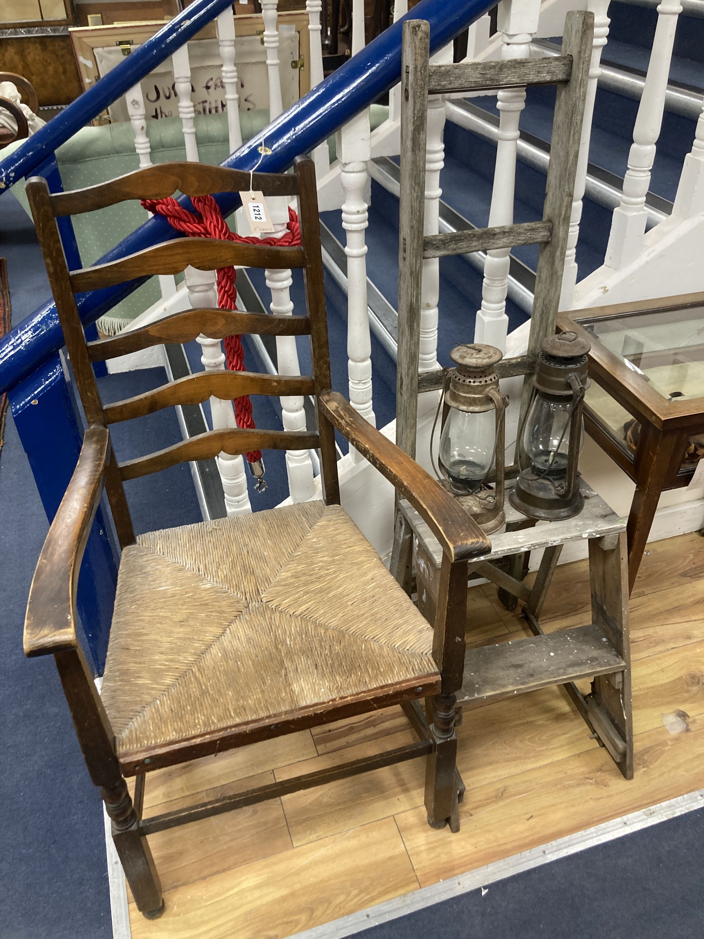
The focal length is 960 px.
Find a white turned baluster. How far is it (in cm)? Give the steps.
Position in the image: (358, 259)
Edges: (355, 118), (358, 456)
Size in the image = √((358 - 355)² + (456 - 118)²) = 338 px
Actual size ≈ 58.3 cm
Distance from the camera = focal length × actual size / size in the image = 960 × 58.3 / 338 = 165.6 cm
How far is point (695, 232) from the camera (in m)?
1.841
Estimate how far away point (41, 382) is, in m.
1.591
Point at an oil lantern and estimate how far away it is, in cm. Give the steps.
Position in the image: (554, 432)
Edges: (542, 518), (565, 332)
Size in the image = √((565 - 542)² + (518 - 332)²) = 187 px
Actual size ≈ 32.8 cm
Distance from the camera = focal length × actual size / size in the image = 960 × 32.8 / 187 = 168.4 cm
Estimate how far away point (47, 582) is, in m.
1.284
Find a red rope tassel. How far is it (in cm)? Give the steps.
Position in the image: (226, 276)
Edges: (204, 195), (260, 458)
Size in the image = √((260 - 204)² + (458 - 195)²) = 269 px
Actual size ≈ 43.5 cm
Distance from the camera = focal length × actual size / size in the image = 960 × 43.5 / 269 = 155.2 cm
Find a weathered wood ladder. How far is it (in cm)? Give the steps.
Position in the image: (521, 535)
Edges: (425, 23), (628, 777)
Size in the image = √((628 - 425)² + (777 - 23)²) = 781 px
Actual size ≈ 136.2 cm
Distance from the camera = focal length × actual size / size in the image = 960 × 136.2 / 781 = 167.4 cm
